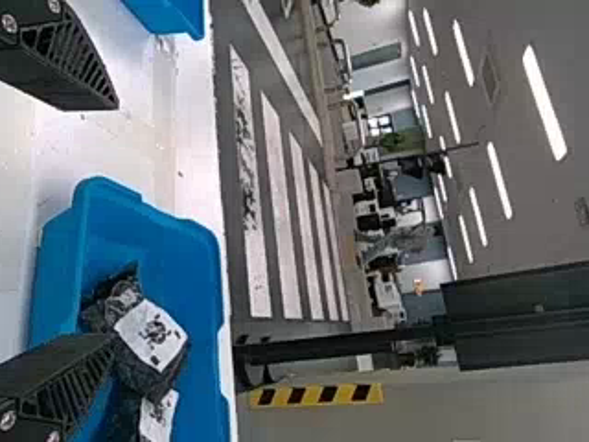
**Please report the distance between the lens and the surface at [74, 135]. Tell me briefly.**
Roughly 0.41 meters from the viewpoint.

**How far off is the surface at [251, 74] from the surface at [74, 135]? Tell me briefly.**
It's about 3.58 meters.

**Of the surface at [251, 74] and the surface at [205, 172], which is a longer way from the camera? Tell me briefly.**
The surface at [251, 74] is further away.

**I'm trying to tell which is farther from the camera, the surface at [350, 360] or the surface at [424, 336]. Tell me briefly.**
Farther: the surface at [350, 360]

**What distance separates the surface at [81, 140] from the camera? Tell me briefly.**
I'd say 0.42 meters.

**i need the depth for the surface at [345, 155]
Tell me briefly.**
Roughly 7.66 meters from the viewpoint.

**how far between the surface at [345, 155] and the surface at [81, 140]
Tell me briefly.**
Best guess: 7.43 meters.

